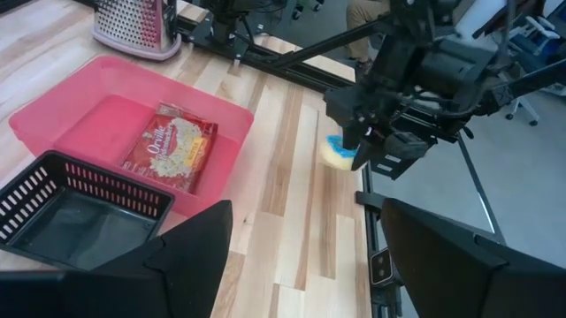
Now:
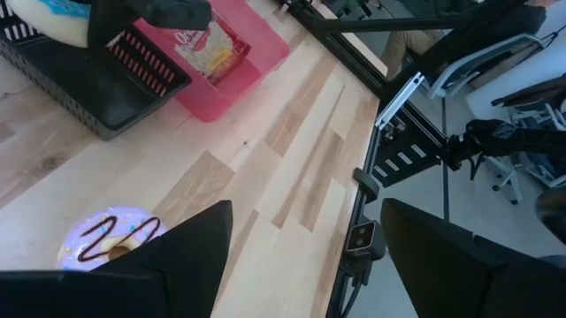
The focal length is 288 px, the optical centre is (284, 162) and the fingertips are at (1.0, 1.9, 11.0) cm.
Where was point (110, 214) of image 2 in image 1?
out of view
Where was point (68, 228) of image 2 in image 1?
out of view
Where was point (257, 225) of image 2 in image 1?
[282, 296]
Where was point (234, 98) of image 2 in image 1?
[222, 187]
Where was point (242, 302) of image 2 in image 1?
out of view
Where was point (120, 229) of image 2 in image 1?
out of view
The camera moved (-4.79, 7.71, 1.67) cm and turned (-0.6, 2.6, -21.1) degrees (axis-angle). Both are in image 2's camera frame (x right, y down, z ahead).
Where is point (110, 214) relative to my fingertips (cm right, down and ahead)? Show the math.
In image 1: out of view, so can't triangulate
Depth by eye ≈ 23.7 cm
Right of the camera ≈ -14.6 cm
Down from the camera ≈ 4.3 cm
Offset = (right, down, depth) - fingertips = (-14.6, 4.3, 23.7) - (1.0, 1.9, 11.0) = (-15.6, 2.4, 12.7) cm
Between the fingers? no
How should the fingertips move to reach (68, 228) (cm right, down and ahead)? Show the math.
In image 1: out of view, so can't triangulate
Depth by eye ≈ 24.1 cm
Right of the camera ≈ -18.4 cm
Down from the camera ≈ 5.6 cm
Offset = (right, down, depth) - fingertips = (-18.4, 5.6, 24.1) - (1.0, 1.9, 11.0) = (-19.4, 3.7, 13.1) cm
Between the fingers? no
